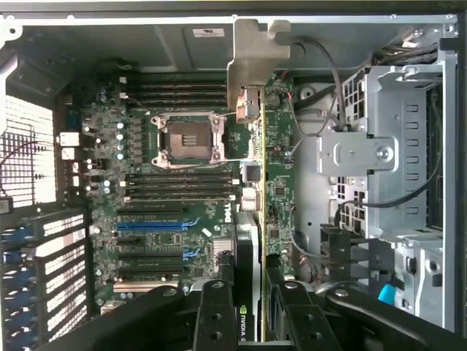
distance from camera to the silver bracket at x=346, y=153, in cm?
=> 31.8 cm, roughly.
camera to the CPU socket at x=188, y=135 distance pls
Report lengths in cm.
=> Somewhere near 39.1 cm.
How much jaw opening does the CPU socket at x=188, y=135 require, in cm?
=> 8.6 cm, roughly.
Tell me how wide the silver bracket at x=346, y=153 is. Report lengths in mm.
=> Best guess: 48 mm.
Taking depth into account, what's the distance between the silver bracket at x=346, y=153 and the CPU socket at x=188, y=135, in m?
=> It comes to 0.202 m.
